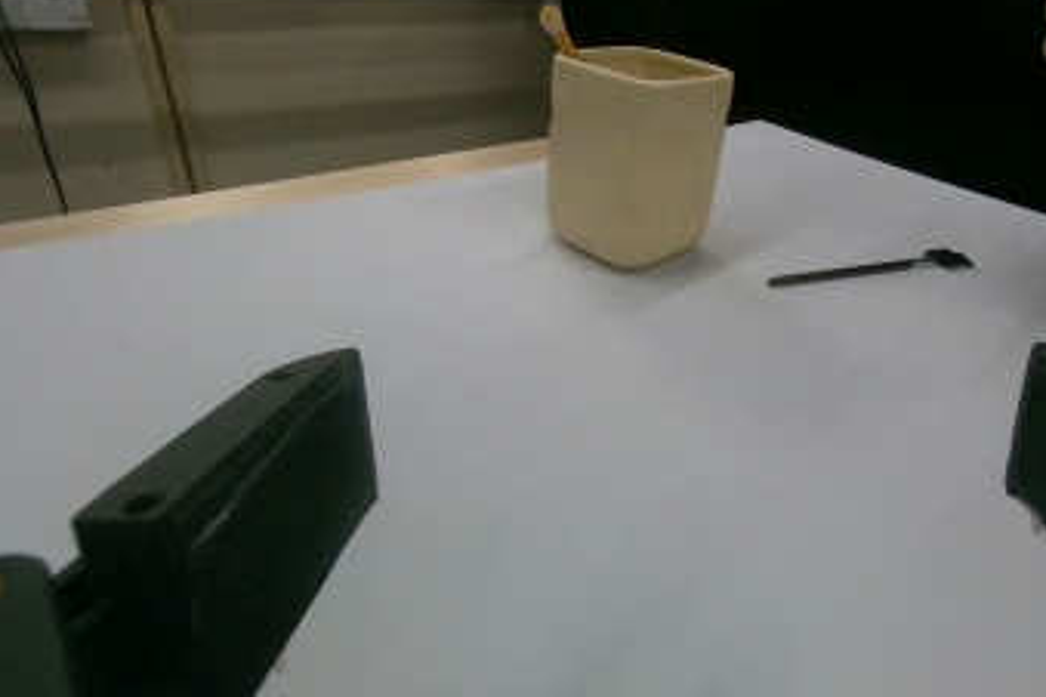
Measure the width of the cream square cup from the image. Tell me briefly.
Roughly 98 millimeters.
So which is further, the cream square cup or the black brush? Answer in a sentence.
The black brush is farther.
